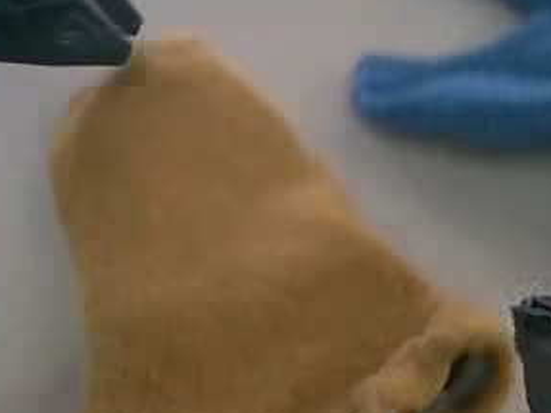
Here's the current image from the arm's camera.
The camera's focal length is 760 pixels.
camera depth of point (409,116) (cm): 22.6
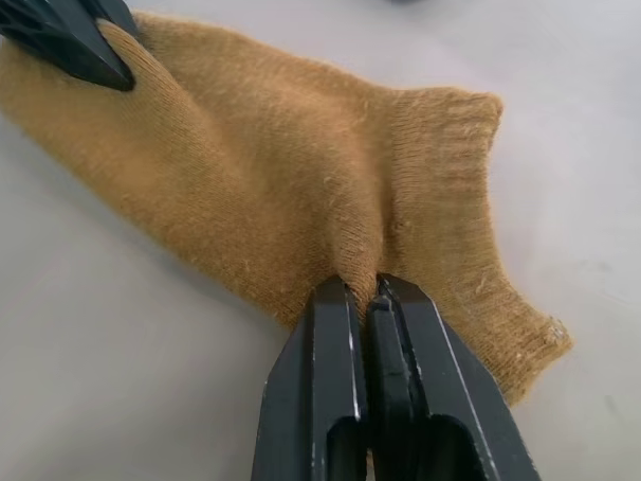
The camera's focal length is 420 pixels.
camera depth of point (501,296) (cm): 9.2
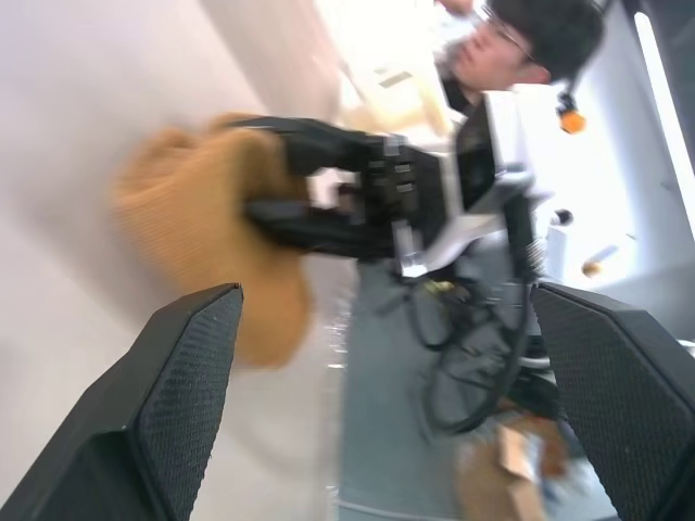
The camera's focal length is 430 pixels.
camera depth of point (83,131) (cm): 13.3
